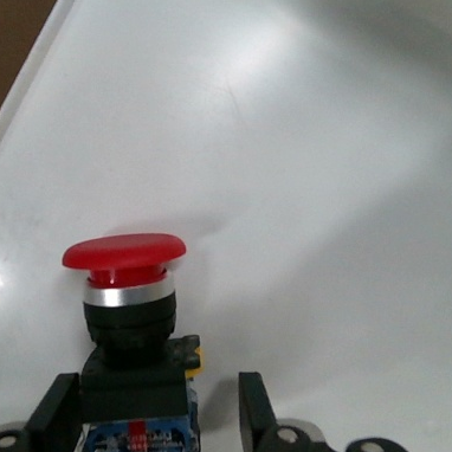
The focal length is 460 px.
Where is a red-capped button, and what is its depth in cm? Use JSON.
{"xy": [121, 260], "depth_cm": 13.3}
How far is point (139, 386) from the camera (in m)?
0.139
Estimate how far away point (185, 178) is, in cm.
16.5
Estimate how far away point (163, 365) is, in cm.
14.3
